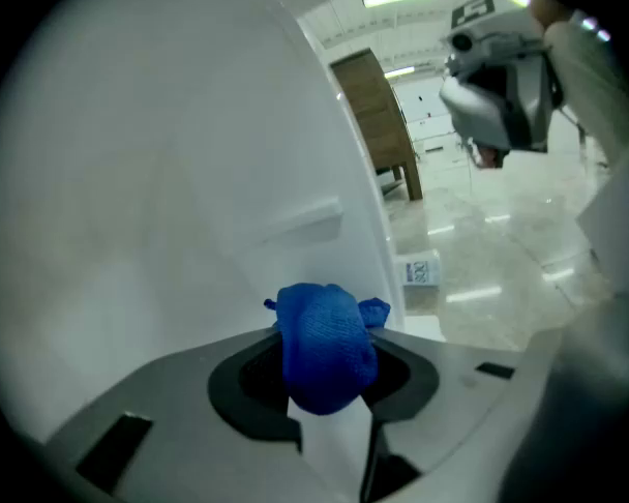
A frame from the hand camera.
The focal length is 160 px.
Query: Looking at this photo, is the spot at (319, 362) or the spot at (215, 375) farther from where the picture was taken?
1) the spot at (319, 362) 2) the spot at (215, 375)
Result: 1)
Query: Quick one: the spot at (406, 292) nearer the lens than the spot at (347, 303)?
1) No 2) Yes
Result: 1)
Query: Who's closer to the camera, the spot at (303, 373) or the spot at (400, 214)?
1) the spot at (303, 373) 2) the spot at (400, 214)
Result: 1)
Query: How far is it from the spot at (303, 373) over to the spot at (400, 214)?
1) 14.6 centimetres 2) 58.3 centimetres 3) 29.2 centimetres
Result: 2)
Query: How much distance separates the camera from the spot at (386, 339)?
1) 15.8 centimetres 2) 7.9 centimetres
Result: 2)
